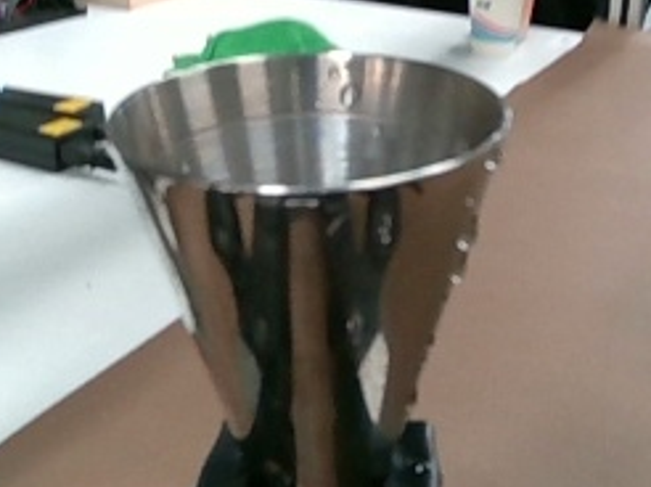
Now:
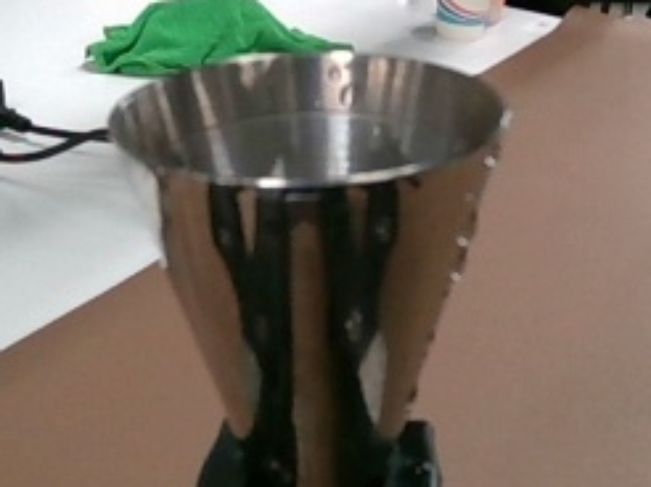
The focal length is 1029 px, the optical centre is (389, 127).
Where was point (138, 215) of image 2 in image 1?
hidden
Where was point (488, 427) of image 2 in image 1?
[618, 350]
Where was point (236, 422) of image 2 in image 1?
on the gripper
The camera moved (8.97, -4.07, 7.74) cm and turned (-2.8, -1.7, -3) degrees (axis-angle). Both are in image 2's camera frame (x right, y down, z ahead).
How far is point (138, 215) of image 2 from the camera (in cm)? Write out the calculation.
In image 1: hidden, so can't triangulate
Estimated depth ≈ 67.6 cm
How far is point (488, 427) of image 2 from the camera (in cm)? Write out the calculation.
In image 1: (618, 350)
Lens distortion: small
Without the rotation = (618, 350) rotated by (2.8, 1.7, 3) degrees = (637, 312)
Disparity in x = 637 - 488 = 149 px
Pixels from centre = 637 - 389 = 248 px
Depth = (focal length * move right - pixels from centre * move ahead) / disparity = (1029 * 8.97 - 248 * 7.74) / 149 = (9230.13 - 1919.52) / 149 = 7310.61 / 149 = 49.1 cm
